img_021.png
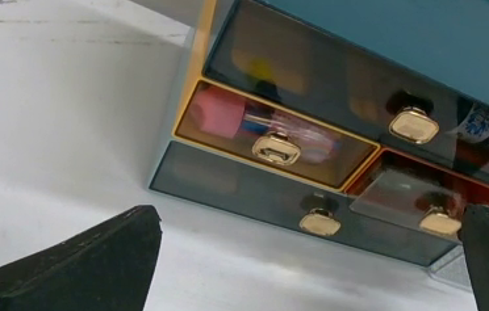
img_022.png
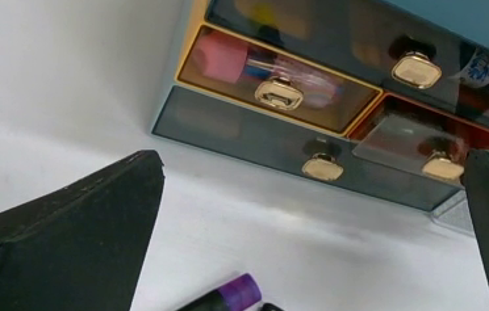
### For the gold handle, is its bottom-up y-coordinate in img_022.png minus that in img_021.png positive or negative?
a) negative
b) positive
b

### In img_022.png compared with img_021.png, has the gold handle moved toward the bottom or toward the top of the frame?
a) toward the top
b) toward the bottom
a

